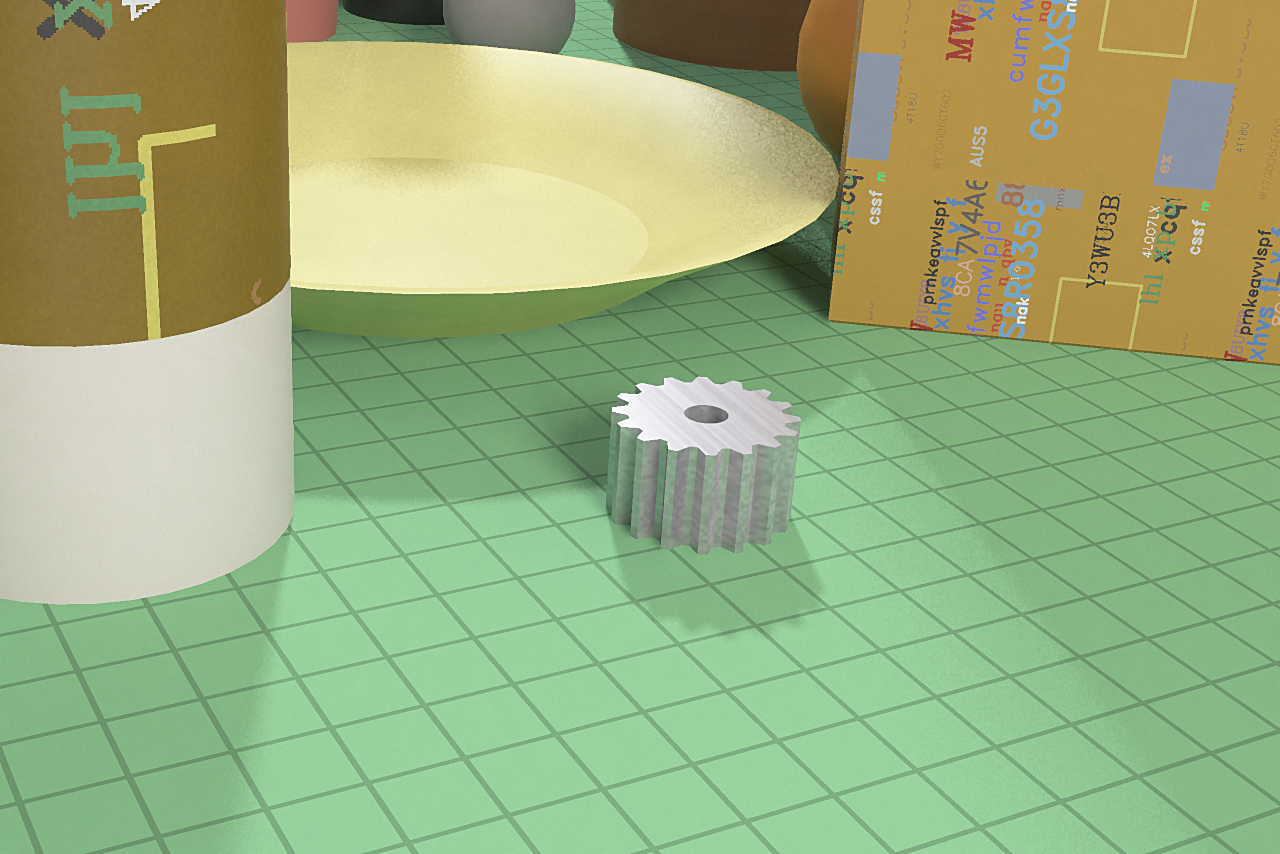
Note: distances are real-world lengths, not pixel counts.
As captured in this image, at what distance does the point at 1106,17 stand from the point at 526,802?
0.204 m

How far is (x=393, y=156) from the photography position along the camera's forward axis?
0.457 meters

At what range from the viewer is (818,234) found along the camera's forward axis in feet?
1.430

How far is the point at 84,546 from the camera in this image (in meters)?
0.259

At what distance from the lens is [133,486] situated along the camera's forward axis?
25.8 cm

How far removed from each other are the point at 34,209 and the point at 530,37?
0.313 m

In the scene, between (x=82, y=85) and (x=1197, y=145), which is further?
(x=1197, y=145)

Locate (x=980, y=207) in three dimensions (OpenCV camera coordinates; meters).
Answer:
(0.069, -0.044, 0.369)

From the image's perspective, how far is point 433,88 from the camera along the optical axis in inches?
18.70

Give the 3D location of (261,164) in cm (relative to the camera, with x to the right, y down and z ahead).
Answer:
(-5.3, -3.7, 25.6)

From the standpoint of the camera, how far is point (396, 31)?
0.599 meters

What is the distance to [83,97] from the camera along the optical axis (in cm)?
23.3

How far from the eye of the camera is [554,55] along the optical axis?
48.3cm

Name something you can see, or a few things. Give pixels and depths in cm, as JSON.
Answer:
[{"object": "gear", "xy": [702, 464], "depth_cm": 28.2}]

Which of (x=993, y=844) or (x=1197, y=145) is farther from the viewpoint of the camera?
(x=1197, y=145)

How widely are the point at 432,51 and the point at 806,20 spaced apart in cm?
9.9

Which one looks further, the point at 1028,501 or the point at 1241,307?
the point at 1241,307

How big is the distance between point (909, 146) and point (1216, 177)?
0.061 m
